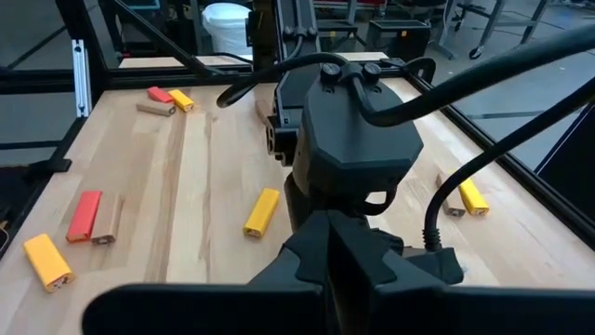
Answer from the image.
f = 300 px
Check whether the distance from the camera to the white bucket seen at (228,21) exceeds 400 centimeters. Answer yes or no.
No

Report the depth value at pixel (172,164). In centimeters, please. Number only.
47

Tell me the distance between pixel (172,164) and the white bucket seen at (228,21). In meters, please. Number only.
1.70

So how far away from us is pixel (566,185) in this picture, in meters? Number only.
1.39

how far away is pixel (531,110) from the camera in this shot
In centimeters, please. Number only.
248

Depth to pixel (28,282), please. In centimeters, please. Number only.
32

